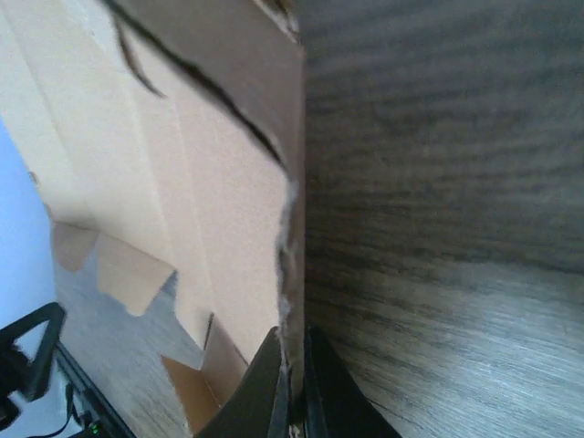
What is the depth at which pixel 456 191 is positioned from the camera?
0.392 ft

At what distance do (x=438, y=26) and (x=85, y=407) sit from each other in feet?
1.94

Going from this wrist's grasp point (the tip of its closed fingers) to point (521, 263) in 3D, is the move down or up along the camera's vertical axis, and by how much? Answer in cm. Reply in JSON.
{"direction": "up", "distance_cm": 2.1}

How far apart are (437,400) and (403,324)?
0.03 meters

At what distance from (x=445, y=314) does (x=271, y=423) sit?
9.2cm

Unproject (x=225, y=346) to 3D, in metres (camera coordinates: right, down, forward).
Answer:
(-0.039, 0.078, 0.218)

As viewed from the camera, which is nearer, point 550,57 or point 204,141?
point 550,57

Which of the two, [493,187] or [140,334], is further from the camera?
[140,334]

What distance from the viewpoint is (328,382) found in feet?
0.20

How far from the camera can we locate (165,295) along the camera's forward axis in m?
0.29

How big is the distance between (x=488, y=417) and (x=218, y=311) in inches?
5.84

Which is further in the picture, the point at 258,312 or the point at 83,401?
the point at 83,401

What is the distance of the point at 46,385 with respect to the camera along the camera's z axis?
11.57 inches

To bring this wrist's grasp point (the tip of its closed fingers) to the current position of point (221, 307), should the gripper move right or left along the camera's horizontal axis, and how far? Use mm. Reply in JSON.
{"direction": "left", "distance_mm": 43}

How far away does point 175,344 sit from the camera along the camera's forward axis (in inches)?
11.24

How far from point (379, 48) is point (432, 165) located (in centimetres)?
5.0

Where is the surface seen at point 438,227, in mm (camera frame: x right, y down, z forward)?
(52, 3, 125)

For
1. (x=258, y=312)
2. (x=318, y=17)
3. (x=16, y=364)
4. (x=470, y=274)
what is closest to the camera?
(x=470, y=274)

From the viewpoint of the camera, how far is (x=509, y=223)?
0.358 ft

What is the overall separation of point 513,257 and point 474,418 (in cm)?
5.9

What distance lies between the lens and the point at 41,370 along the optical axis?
28.6cm

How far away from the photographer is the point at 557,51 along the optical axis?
9.7 centimetres

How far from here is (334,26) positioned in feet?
0.49

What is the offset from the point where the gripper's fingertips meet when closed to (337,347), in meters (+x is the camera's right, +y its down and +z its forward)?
(0.020, 0.025, 0.069)

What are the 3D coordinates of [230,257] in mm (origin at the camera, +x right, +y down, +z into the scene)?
(-32, 21, 191)

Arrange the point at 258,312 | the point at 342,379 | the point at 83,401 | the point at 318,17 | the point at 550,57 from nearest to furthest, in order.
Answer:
the point at 342,379 → the point at 550,57 → the point at 318,17 → the point at 258,312 → the point at 83,401

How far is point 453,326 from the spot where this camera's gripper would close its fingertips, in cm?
6.3
